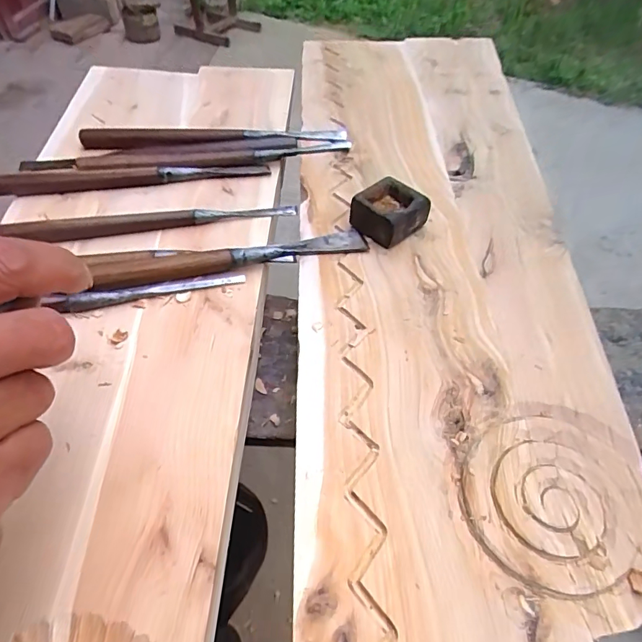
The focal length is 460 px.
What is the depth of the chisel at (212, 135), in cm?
45.3
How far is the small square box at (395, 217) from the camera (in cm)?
37.0
